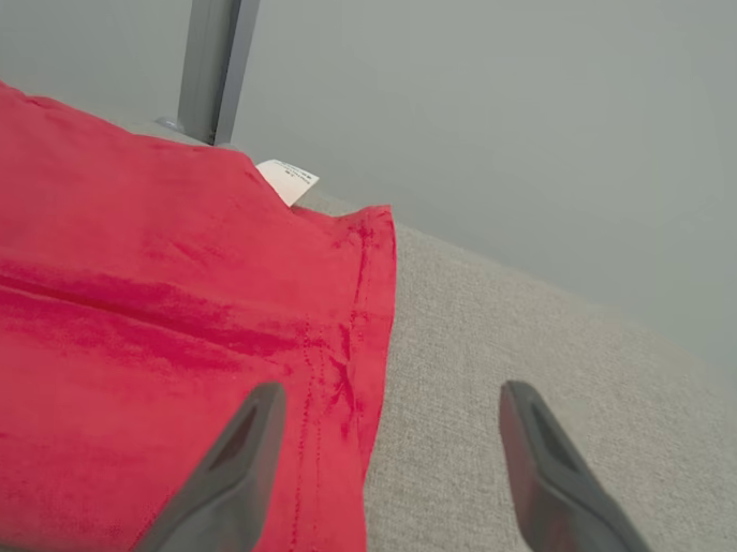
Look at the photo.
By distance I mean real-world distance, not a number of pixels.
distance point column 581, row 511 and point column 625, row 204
0.613 meters

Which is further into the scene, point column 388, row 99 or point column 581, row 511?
Point column 388, row 99

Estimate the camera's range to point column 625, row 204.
0.611 meters

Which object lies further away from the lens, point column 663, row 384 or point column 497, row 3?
Point column 497, row 3

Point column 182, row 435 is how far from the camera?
0.136 meters

